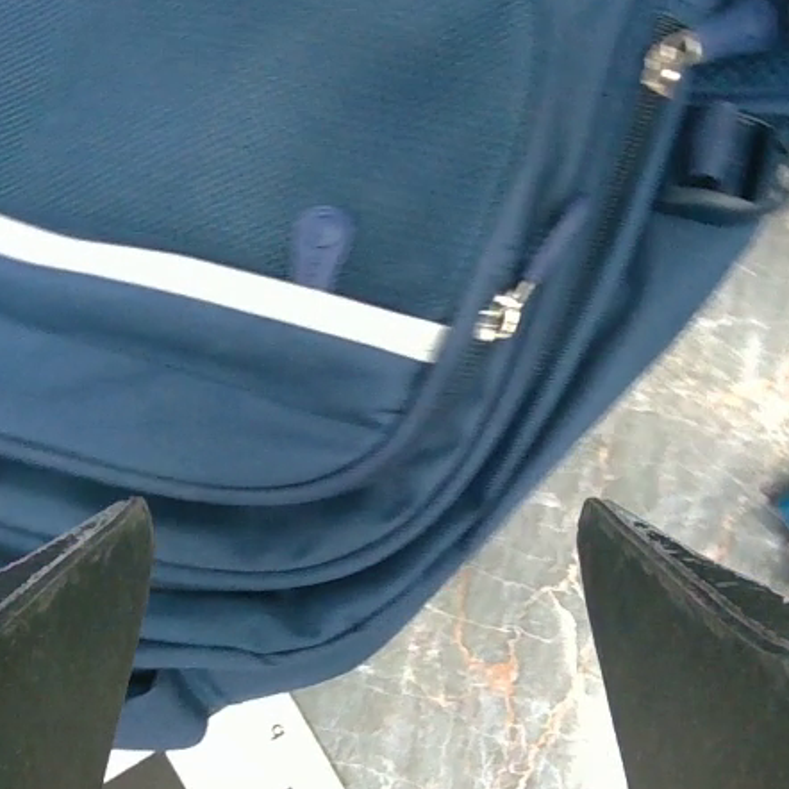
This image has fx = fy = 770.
Input: Fingertips to the bag seen at (250, 259), what's the distance? I need it in inches. A rough figure will do. Leave out the unit.
Output: 3
